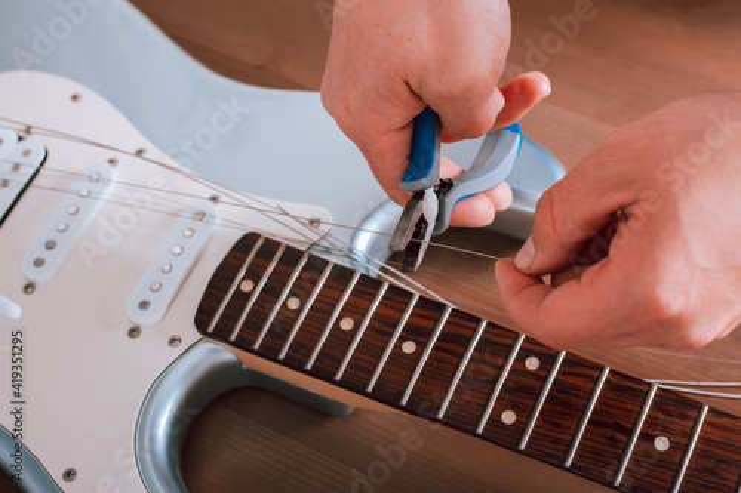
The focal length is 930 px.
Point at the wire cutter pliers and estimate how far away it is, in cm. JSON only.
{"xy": [445, 190], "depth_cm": 42.5}
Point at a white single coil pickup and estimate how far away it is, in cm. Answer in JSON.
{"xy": [172, 264], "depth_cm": 47.5}
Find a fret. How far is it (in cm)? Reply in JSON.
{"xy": [408, 351], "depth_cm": 43.4}
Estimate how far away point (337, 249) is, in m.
0.472
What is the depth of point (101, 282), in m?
0.482
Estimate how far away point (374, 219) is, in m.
0.484
